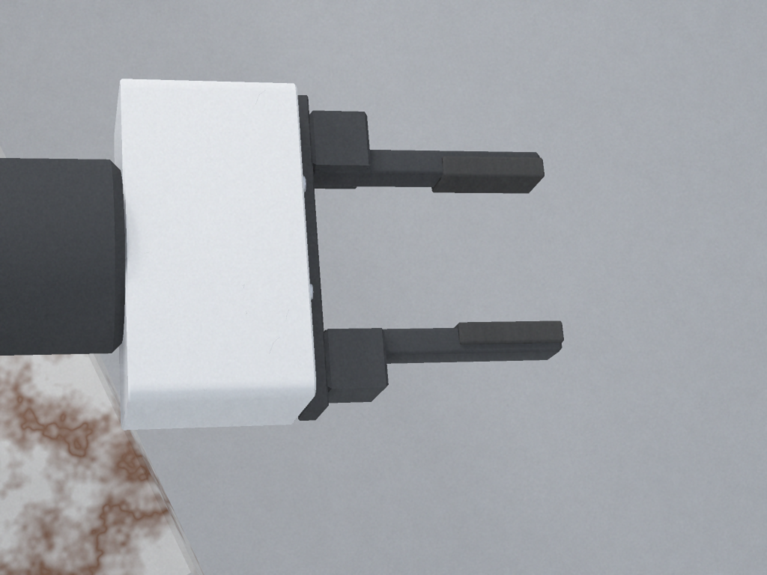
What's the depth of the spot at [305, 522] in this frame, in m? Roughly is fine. 1.3
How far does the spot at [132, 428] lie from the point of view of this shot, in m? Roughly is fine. 0.4
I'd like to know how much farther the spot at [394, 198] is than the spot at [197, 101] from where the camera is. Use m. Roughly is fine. 1.0
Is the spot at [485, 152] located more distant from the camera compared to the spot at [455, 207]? Nope
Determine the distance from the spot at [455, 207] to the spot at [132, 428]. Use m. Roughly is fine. 1.0
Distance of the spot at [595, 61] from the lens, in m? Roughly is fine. 1.5
